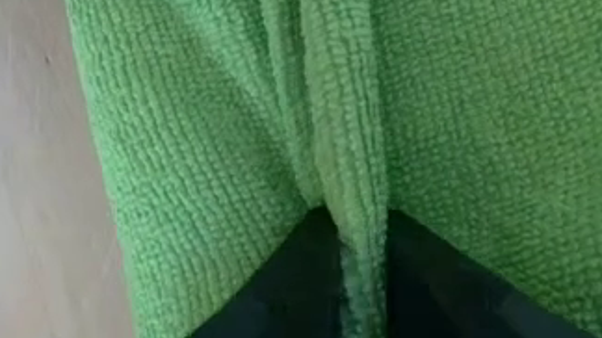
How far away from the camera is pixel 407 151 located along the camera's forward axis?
4.20 inches

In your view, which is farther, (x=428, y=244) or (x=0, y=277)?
(x=0, y=277)

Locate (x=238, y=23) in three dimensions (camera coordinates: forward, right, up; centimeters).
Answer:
(11.7, -1.2, 2.9)

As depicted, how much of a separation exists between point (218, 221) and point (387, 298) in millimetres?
35

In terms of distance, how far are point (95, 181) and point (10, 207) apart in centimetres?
2.6

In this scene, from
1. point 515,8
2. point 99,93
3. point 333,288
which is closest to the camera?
point 333,288

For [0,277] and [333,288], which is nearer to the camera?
[333,288]

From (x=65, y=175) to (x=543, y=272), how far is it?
0.100 metres

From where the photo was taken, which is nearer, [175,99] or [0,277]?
[175,99]

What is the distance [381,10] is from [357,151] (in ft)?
0.094

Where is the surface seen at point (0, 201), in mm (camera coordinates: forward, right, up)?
(143, -70, -8)

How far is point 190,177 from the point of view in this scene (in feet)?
0.382

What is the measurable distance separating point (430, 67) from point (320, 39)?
0.020m

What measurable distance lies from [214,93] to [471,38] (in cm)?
4.9

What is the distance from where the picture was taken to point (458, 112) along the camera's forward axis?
104 mm

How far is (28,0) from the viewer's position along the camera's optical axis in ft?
0.469

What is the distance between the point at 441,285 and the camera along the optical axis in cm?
7.8

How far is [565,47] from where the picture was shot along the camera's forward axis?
98 mm

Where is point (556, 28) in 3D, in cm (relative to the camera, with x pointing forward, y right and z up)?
(9.9, 4.3, 2.3)

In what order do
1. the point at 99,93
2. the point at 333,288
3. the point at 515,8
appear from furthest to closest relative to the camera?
the point at 99,93 → the point at 515,8 → the point at 333,288

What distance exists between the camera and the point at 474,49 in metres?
0.104

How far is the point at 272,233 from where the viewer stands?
0.112 meters

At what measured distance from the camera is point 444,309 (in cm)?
7.2
